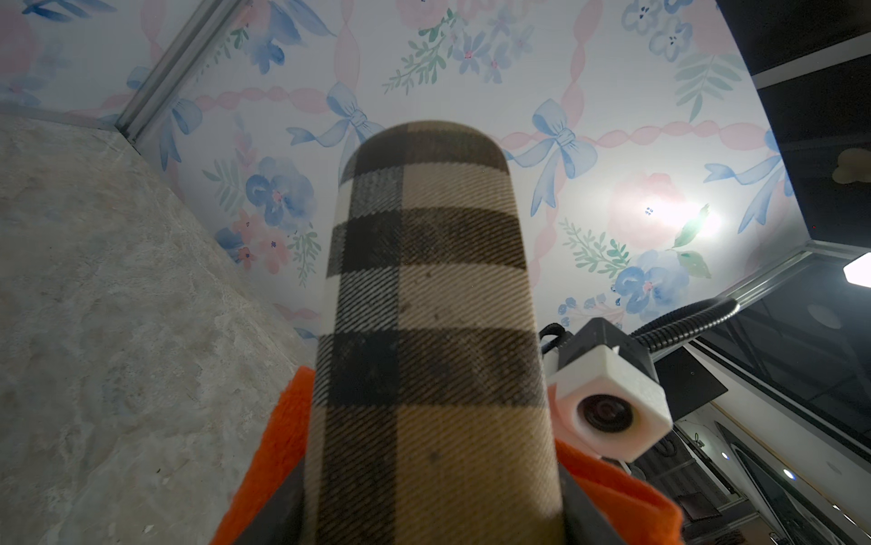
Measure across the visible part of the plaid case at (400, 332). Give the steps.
True size ~ 5.4 cm
Opposite edges: (322, 332), (535, 332)
Size in pixels = 535 - 322 = 213 px
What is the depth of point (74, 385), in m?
0.330
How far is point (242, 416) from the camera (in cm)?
46.2
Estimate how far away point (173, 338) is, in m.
0.444
